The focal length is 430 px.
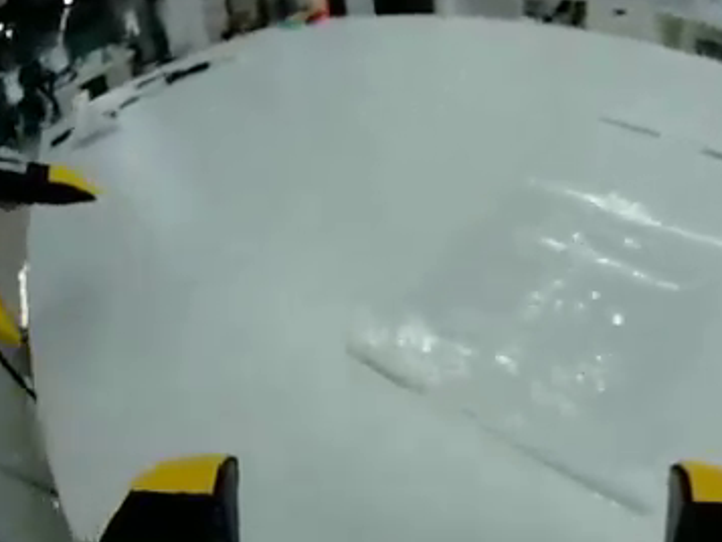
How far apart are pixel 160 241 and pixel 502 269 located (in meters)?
0.286

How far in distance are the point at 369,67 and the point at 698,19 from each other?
6.342 ft

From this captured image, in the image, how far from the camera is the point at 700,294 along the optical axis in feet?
0.650

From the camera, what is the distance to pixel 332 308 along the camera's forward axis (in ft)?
0.829

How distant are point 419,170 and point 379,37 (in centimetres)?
73.5

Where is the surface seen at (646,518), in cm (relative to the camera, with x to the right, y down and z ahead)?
(10.8, 10.3, 12.2)

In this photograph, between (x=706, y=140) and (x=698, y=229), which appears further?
(x=706, y=140)

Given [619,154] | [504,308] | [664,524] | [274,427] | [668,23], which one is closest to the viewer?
[664,524]

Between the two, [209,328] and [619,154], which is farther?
[619,154]

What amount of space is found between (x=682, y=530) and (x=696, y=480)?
0.014 meters

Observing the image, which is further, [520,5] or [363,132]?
[520,5]

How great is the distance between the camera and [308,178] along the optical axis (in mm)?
386

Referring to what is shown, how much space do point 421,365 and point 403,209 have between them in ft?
0.472

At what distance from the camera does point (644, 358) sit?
0.179 metres

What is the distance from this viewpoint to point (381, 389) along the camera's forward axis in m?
0.203

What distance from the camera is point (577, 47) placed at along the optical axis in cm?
69.1

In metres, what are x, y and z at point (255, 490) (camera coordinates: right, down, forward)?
(-0.052, 0.098, 0.173)

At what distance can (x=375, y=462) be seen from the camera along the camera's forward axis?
0.175 meters

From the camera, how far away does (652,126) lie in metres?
0.379

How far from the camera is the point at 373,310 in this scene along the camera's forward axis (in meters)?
0.245

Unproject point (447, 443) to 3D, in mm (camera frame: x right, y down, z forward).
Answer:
(35, 76, 174)

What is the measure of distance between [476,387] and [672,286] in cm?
14.1

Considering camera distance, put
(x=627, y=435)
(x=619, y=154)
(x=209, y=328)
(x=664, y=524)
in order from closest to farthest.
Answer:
(x=664, y=524)
(x=627, y=435)
(x=209, y=328)
(x=619, y=154)
